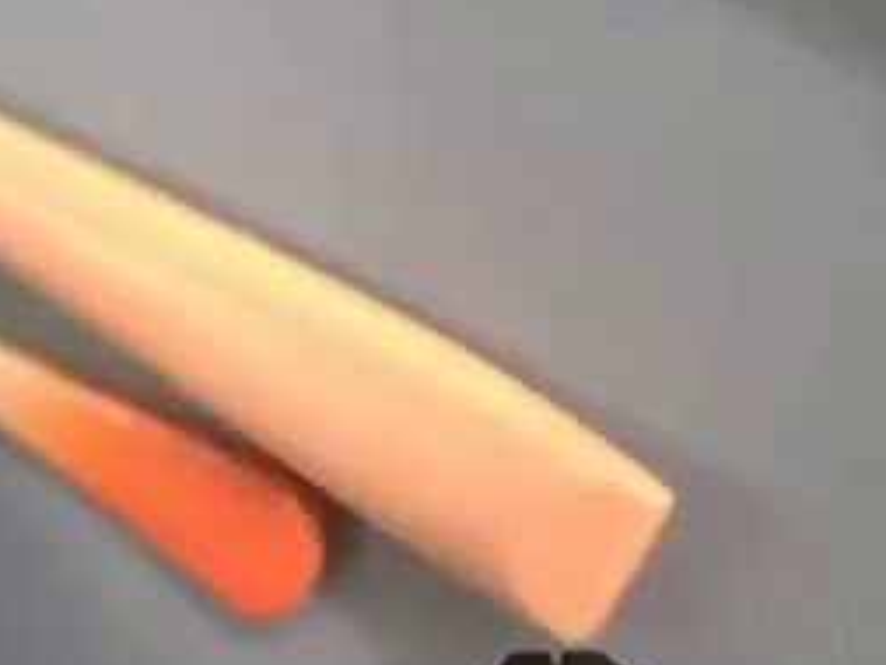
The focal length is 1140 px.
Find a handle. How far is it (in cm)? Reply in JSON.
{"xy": [386, 414], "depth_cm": 10.8}
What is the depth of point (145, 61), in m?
0.124
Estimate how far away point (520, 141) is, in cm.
11.4
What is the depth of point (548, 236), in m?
0.115
